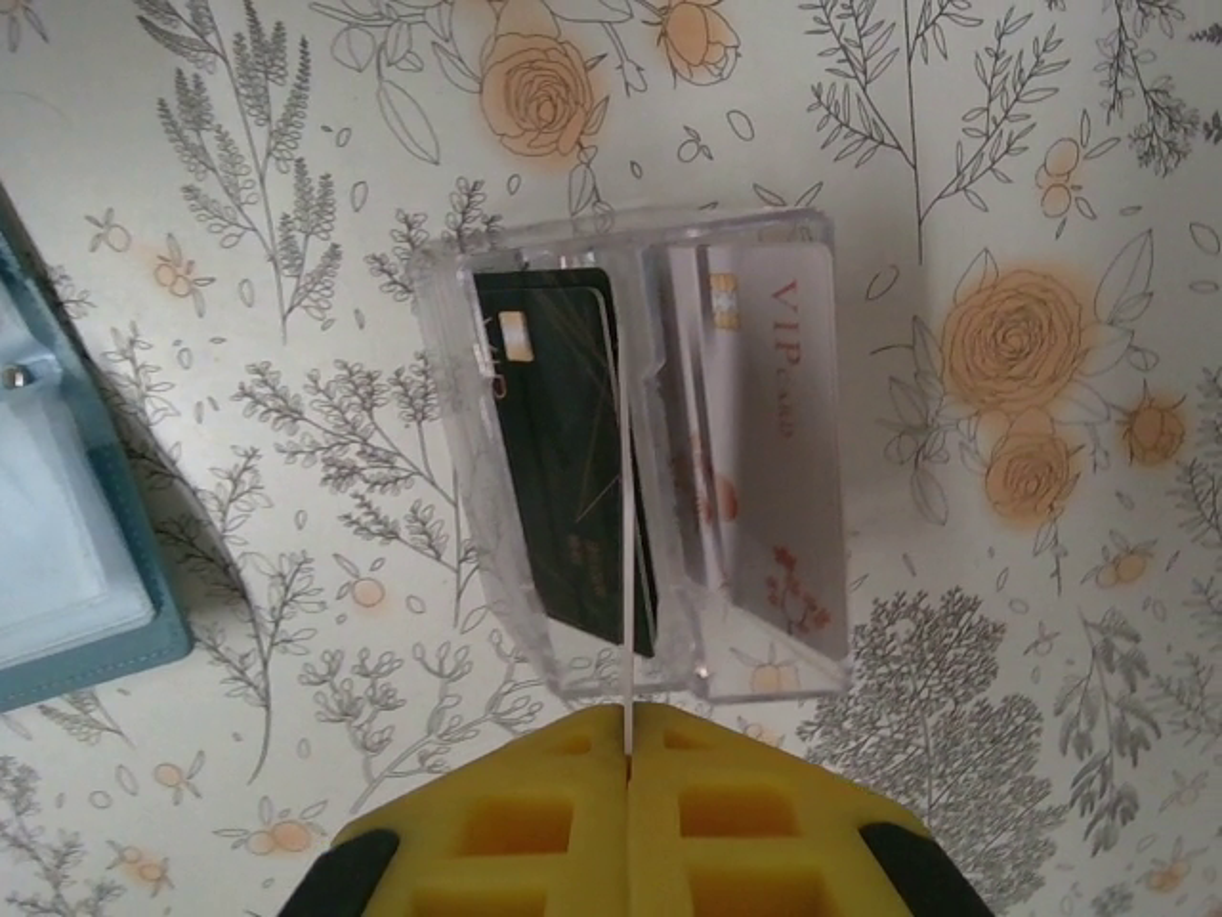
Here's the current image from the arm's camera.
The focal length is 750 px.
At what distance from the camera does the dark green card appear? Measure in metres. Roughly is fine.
approximately 0.15 m

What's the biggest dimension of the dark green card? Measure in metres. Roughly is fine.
approximately 0.08 m

